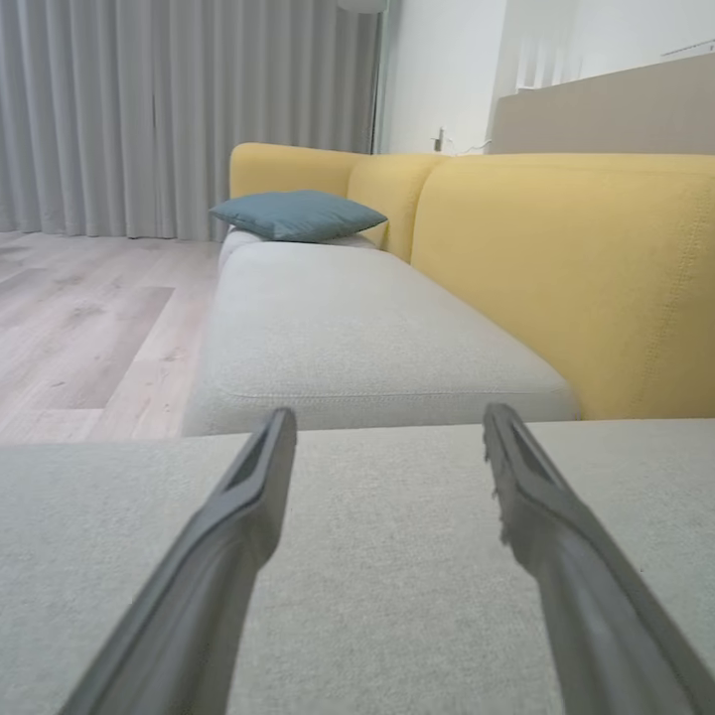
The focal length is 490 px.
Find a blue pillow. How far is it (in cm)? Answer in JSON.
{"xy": [309, 216], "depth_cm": 163.9}
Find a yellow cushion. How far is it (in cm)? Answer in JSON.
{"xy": [644, 261], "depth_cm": 66.4}
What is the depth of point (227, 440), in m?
0.449
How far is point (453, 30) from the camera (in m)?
2.058
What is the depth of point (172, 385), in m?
1.324
